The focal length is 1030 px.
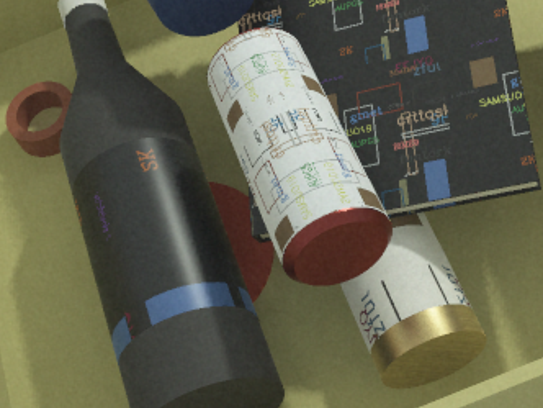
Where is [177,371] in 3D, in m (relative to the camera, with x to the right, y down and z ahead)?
(-0.044, 0.079, 0.485)

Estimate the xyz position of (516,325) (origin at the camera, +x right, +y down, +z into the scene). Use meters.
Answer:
(0.129, 0.064, 0.547)

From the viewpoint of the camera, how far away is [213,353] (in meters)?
0.49

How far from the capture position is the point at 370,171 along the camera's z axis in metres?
0.53

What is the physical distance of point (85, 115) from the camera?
57.5cm

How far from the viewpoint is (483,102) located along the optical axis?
0.52 m

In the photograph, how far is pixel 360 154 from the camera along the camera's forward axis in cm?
53.4

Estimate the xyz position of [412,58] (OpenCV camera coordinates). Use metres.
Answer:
(0.074, -0.077, 0.541)

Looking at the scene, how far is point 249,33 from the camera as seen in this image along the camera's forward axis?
521mm

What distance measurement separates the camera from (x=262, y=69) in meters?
0.50

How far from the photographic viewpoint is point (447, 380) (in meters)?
0.54

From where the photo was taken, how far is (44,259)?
2.055 ft
